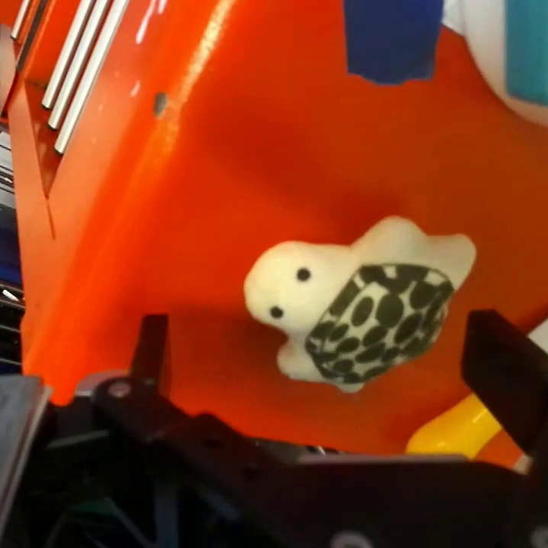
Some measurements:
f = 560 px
- If the white plush toy were moved halfway toward the yellow handle, would it then be left of the yellow handle in the camera's view?
- Yes.
- Relative to the yellow handle, is the camera's pointing error a leftward one?
- Yes.
- If y counts upward from the bottom of the image, does max(y of the white plush toy, y of the yellow handle) equal the y of the white plush toy?
- Yes.
